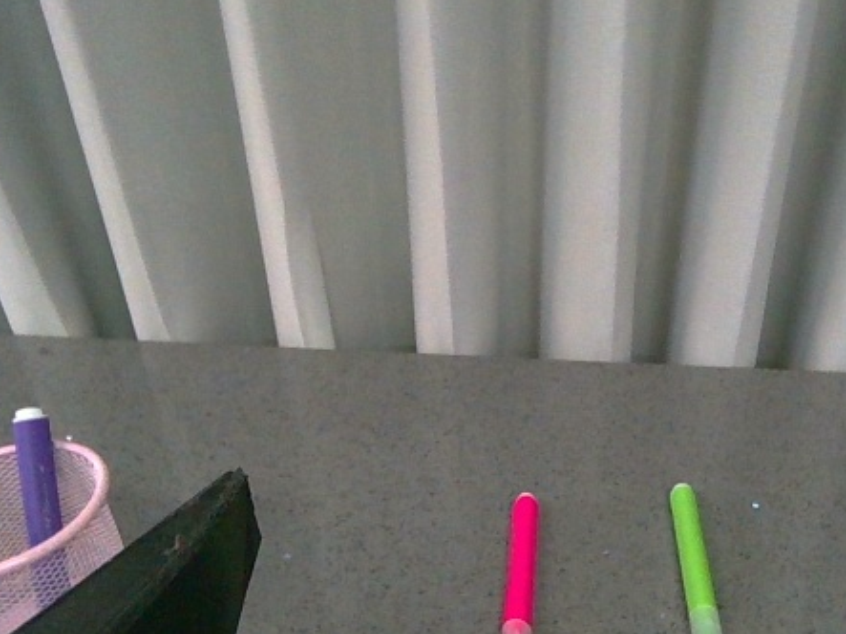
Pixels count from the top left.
- Is the green marker seen at (x=688, y=531) located at the right of the gripper, in this picture? (Y/N)
- Y
- Find: distance between gripper tips and the pink pen seen at (x=522, y=541). In m, please.
- approx 0.358 m
- How much higher or lower than the tool line is the green marker seen at (x=688, y=531), as seen by the wrist camera (m)?
- 0.260 m down in the tool frame.
- Determine if the end effector, advanced 0.1 m along its pointing direction, would still be short of the green marker seen at (x=688, y=531). (Y/N)
- Y
